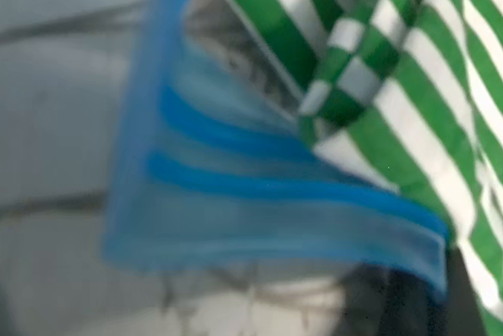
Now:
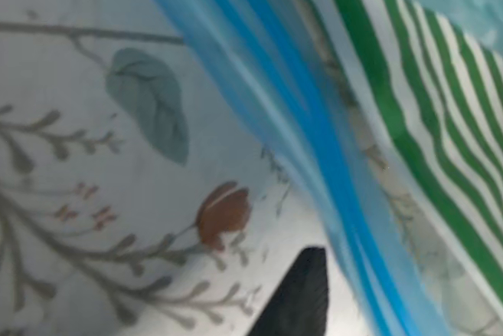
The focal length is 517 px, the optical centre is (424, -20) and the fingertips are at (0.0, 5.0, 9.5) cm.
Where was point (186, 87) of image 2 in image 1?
[17, 287]
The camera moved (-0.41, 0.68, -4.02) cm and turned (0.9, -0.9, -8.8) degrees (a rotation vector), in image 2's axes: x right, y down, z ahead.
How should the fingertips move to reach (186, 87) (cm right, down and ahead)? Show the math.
In image 1: (17, 287)
Lens distortion: small
With the camera's turn undone = (17, 287) rotated by (-0.9, 0.9, 8.8) degrees = (-16, 229)
Parallax in x = -16 - 186 = -202 px
Pixels from centre = -16 - 424 = -440 px
Depth = (focal length · move right - pixels from centre · move ahead) / parallax = (517 · (-0.41) - (-440) · (-4.02)) / (-202) = (-211.97 - 1768.8) / (-202) = -1980.77 / (-202) = 9.8 cm
Right of the camera = (x - centre x) · depth / focal length = (186 - 424) · 9.8 / 517 = -4.5 cm
Down from the camera = (y - centre y) · depth / focal length = (87 - (-20)) · 9.8 / 517 = 2.0 cm
Offset = (right, down, depth) - fingertips = (-4.5, 2.0, 9.8) - (0.0, 5.0, 9.5) = (-4.5, -3.0, 0.3) cm
If I closed now, would that point be between the fingertips? no
